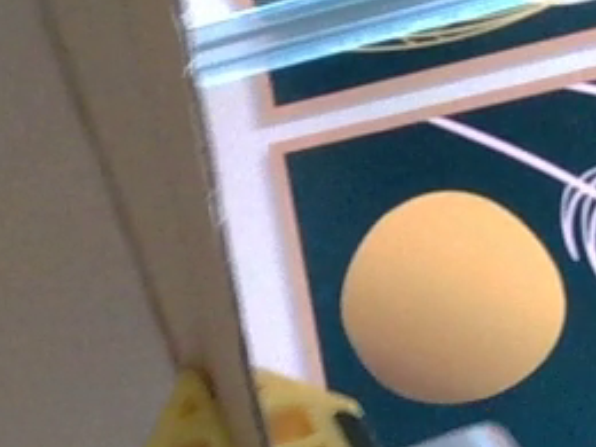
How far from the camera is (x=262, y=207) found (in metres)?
0.80

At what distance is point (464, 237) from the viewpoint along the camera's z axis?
767mm

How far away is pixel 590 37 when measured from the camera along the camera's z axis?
774mm

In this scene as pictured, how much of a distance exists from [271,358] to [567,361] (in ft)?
0.80

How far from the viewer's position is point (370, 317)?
30.26 inches

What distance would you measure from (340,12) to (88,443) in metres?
0.60

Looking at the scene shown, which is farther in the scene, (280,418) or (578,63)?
(578,63)

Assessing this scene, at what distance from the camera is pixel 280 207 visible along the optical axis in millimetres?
799

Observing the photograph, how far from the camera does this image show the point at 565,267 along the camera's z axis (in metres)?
0.75

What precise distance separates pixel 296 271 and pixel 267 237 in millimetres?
41

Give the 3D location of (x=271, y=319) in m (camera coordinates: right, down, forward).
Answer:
(-0.023, 0.084, 0.781)

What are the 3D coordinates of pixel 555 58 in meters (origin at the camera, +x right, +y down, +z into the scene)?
(0.212, -0.135, 0.777)

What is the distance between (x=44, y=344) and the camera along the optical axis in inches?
8.99

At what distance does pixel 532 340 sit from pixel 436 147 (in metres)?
0.18

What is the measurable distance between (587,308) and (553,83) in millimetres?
188

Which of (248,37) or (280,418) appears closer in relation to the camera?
(280,418)

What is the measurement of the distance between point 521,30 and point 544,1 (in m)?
0.03

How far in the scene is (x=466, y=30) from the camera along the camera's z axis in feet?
2.61

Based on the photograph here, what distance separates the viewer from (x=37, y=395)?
0.24 meters

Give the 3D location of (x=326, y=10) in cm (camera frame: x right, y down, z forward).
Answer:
(2.3, -17.9, 79.1)
